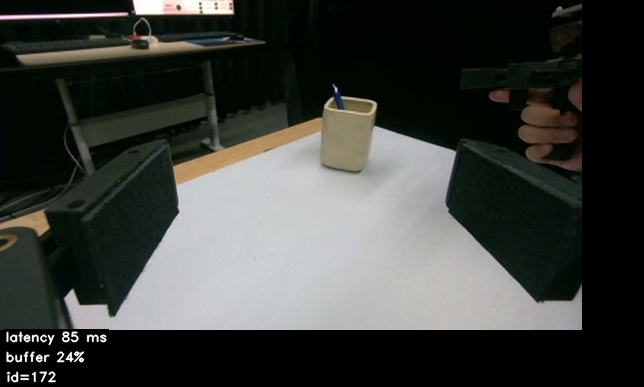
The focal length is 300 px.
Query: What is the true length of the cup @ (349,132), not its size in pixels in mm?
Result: 126 millimeters
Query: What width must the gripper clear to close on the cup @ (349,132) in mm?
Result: 81 millimeters
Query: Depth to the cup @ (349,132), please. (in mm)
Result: 475 millimeters
